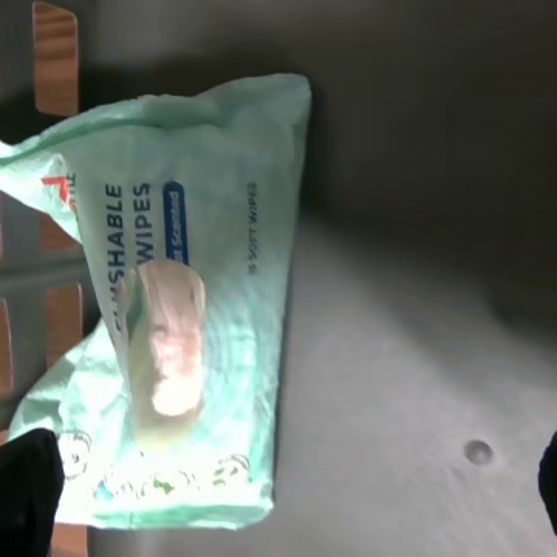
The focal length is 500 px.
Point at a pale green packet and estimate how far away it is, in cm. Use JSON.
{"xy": [161, 175], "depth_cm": 11.1}
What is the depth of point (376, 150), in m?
0.127
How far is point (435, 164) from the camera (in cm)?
12.2
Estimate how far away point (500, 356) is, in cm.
12.4
